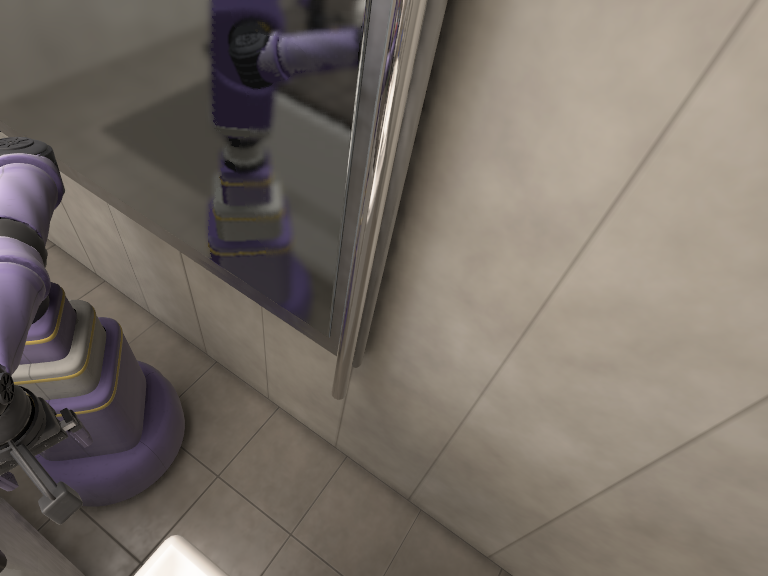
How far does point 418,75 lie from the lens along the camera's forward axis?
566mm

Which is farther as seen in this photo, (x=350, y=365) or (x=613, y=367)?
(x=350, y=365)

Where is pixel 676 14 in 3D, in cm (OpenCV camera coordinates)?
(26.9, -25.2, 44.9)

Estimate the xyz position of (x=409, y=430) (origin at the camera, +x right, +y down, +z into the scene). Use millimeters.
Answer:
(67, 377, 1291)

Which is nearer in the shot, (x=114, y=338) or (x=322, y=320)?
(x=322, y=320)

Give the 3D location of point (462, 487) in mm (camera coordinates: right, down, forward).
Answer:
(214, 544, 1330)

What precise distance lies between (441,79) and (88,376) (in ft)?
3.375

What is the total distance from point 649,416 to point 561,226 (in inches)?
14.45

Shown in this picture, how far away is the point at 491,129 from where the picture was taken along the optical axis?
622 millimetres

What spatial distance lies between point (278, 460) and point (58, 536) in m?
0.644

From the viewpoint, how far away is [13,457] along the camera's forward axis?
0.440m

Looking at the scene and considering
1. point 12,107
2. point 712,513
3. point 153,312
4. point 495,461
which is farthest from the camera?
point 153,312

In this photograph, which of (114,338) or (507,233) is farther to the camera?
(114,338)

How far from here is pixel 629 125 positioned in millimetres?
530

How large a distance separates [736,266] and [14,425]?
2.484ft

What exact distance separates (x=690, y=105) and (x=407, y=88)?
0.289 metres

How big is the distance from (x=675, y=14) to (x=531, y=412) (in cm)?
70.2

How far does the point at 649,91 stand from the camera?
0.499 metres

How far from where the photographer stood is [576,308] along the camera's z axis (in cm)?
72.7

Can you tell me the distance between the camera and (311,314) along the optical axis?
1.052 m

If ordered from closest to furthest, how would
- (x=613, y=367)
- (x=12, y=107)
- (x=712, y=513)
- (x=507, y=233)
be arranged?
(x=507, y=233) → (x=613, y=367) → (x=712, y=513) → (x=12, y=107)

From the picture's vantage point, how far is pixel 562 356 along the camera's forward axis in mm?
806

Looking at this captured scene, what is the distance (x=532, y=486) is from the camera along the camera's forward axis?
1121mm
